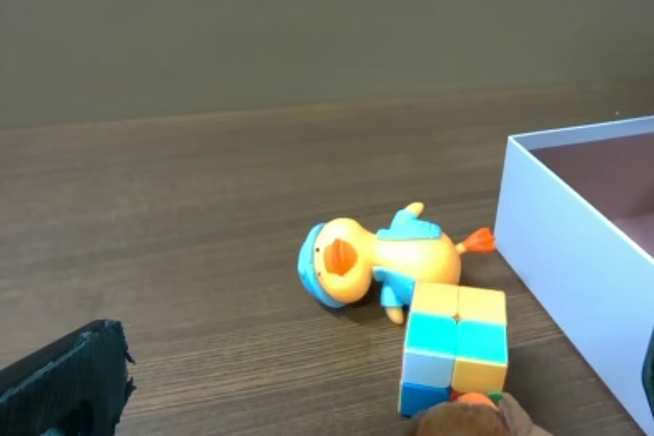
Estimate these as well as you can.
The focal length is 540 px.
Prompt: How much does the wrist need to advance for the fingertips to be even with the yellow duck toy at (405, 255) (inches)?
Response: approx. 7.7 inches

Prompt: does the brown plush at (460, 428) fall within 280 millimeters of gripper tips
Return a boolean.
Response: true

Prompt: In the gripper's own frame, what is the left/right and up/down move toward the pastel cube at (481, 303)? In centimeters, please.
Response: 4.9 centimeters to the right / 12.2 centimeters down

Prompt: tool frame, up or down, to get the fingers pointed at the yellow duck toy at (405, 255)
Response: down

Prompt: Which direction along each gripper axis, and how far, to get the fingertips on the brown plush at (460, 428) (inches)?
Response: 1.1 inches to the right / 4.5 inches down / 2.7 inches forward

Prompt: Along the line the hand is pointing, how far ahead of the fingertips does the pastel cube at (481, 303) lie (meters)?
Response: approx. 0.150 meters

